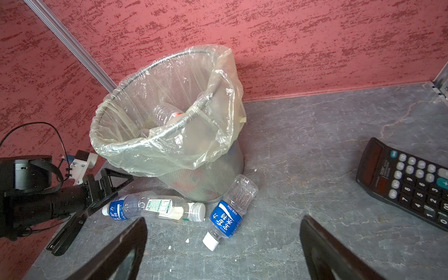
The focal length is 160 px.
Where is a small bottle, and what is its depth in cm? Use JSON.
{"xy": [226, 217], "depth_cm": 33.2}
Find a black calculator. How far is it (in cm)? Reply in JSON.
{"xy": [402, 179], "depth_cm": 30.8}
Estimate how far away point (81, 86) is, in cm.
67.2
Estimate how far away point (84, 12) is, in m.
0.54
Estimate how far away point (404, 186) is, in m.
0.30
